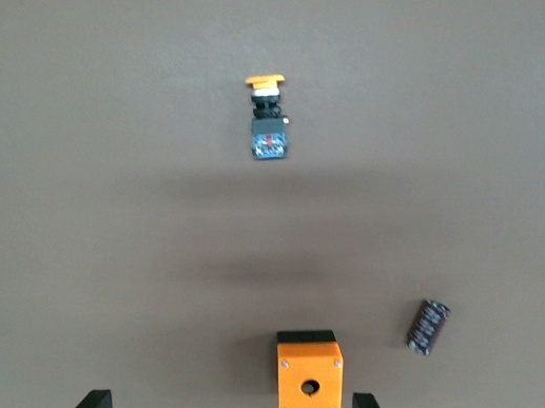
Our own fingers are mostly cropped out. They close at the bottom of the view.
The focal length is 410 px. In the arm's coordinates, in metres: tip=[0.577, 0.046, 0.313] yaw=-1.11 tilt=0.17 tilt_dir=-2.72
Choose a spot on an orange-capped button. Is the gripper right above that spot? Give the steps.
Orange-capped button: at (268, 116)
Spot straight below the gripper: (252, 229)
Offset right in the image ≈ 0.018 m
Offset up in the image ≈ 0.123 m
Image right, in the arm's axes = (cos(yaw), sin(yaw)) = (cos(-1.11), sin(-1.11)) = (0.445, -0.896)
Image up, in the arm's axes = (-sin(yaw), cos(yaw)) = (0.896, 0.445)
Move = offset right · image right + offset up · image up = 0.018 · (0.445, -0.896) + 0.123 · (0.896, 0.445) = (0.118, 0.039) m
New position = tip + move = (0.577, 0.046) + (0.118, 0.039) = (0.695, 0.085) m
Length of the move = √(0.118² + 0.039²) = 0.124 m
Lined up (within 0.02 m)? 0.124 ≥ 0.02, so no
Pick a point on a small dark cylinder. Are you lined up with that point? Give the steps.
Small dark cylinder: at (428, 325)
Spot straight below the gripper: (252, 229)
Offset right in the image ≈ 0.207 m
Offset up in the image ≈ -0.112 m
Image right, in the arm's axes = (cos(yaw), sin(yaw)) = (cos(-1.11), sin(-1.11)) = (0.445, -0.896)
Image up, in the arm's axes = (-sin(yaw), cos(yaw)) = (0.896, 0.445)
Move = offset right · image right + offset up · image up = 0.207 · (0.445, -0.896) + (-0.112) · (0.896, 0.445) = (-0.008, -0.235) m
New position = tip + move = (0.577, 0.046) + (-0.008, -0.235) = (0.569, -0.189) m
Length of the move = √((-0.008)² + (-0.235)²) = 0.235 m
Lined up (within 0.02 m)? 0.235 ≥ 0.02, so no
